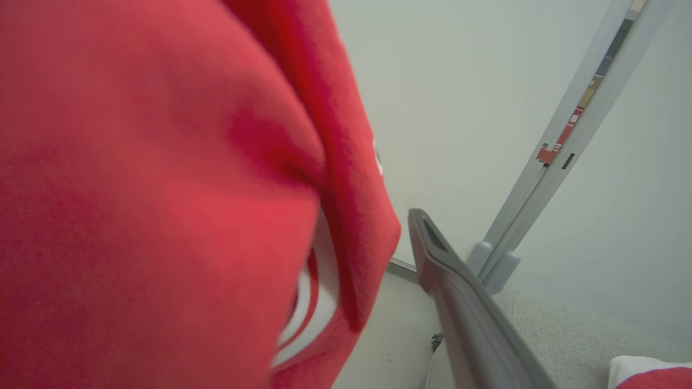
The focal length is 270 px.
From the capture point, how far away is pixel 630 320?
0.602 meters

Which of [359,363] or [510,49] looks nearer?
[510,49]

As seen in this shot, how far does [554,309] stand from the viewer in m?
0.360

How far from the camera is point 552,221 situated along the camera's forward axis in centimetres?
58.1

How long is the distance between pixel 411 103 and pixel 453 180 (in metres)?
0.203

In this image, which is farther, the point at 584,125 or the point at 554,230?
the point at 554,230

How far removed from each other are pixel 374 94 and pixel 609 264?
0.653 meters

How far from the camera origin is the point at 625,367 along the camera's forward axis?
24.1cm

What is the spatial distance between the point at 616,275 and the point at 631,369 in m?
0.484

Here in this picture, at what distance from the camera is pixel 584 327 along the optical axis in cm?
33.1

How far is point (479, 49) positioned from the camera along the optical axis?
499 millimetres

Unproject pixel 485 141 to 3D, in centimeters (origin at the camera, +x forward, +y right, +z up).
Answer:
(56.4, 29.9, 11.4)

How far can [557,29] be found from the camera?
446 mm

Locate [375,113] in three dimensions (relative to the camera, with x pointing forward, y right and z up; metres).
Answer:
(0.620, 0.069, 0.191)

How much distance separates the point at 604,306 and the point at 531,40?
2.105ft

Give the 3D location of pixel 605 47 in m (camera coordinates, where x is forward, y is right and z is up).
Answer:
(0.435, 0.452, 0.259)

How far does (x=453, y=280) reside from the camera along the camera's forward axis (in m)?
0.077

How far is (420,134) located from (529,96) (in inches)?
8.55

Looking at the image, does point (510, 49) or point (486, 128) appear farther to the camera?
point (486, 128)

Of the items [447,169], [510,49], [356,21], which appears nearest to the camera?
[510,49]

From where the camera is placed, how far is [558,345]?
30.5 cm

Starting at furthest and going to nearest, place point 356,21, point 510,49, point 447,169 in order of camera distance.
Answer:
point 447,169, point 356,21, point 510,49

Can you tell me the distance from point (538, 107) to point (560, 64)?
8.0cm
